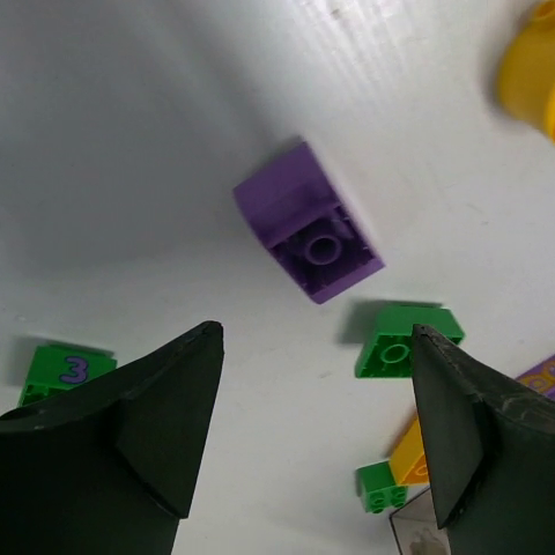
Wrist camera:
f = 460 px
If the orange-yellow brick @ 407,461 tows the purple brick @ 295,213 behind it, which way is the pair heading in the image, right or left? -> Right.
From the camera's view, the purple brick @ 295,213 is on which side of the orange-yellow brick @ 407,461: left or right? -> Left.
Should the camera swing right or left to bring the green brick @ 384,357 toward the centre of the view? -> Right.
